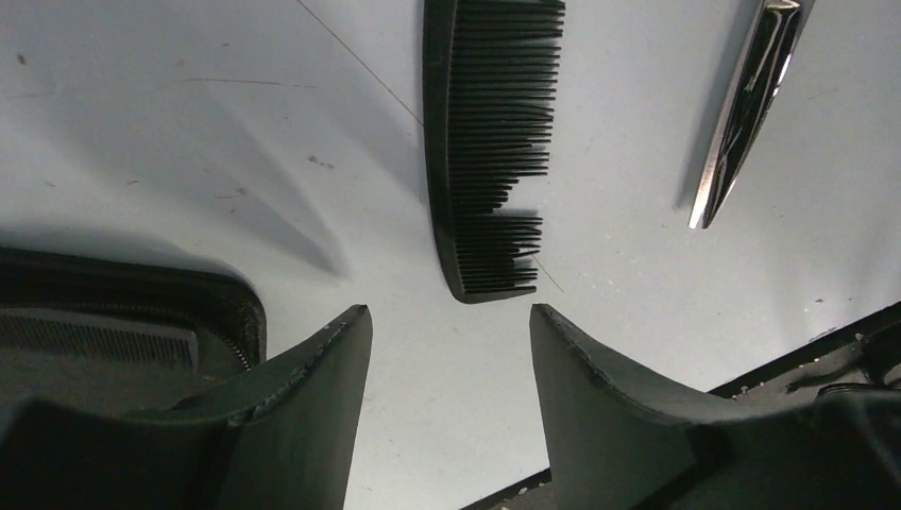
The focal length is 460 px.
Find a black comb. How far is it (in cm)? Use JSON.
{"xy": [489, 41], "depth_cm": 11.7}
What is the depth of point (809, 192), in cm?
14.7
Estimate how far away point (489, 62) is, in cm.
11.9
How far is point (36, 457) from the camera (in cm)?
3.5
